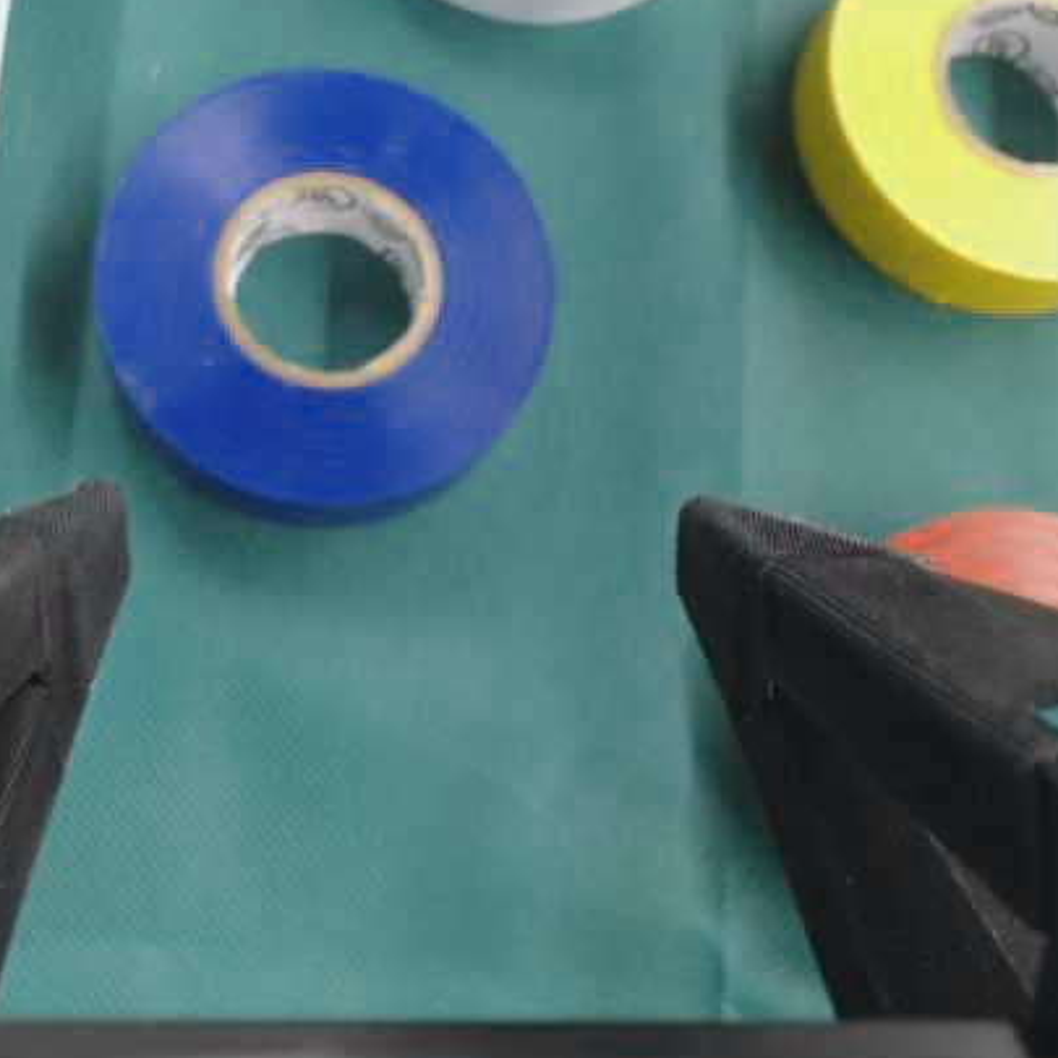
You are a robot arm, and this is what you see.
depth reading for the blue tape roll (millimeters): 273
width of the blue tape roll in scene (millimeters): 74
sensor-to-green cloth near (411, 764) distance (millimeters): 267
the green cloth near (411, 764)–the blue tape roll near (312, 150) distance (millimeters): 101
